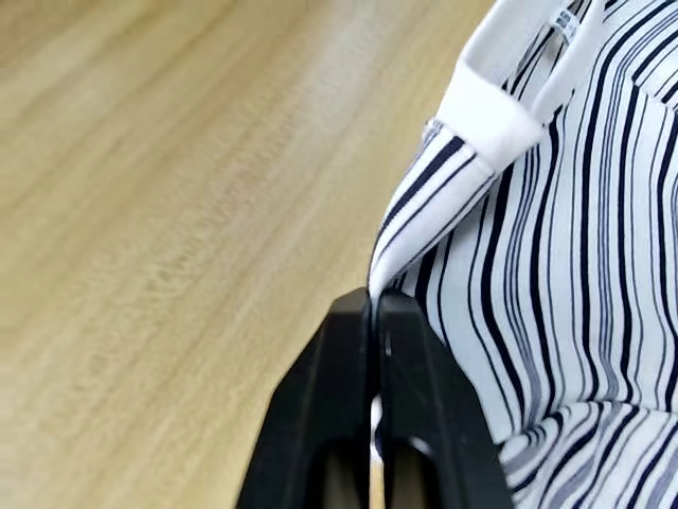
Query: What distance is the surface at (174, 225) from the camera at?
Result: About 14.8 cm from the camera.
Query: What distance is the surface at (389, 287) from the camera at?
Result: About 8.4 cm from the camera.
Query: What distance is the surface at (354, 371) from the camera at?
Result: About 6.3 cm from the camera.
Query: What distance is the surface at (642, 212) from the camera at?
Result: About 14.0 cm from the camera.
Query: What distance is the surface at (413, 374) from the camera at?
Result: About 6.2 cm from the camera.
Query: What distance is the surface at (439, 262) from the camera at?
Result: About 10.9 cm from the camera.
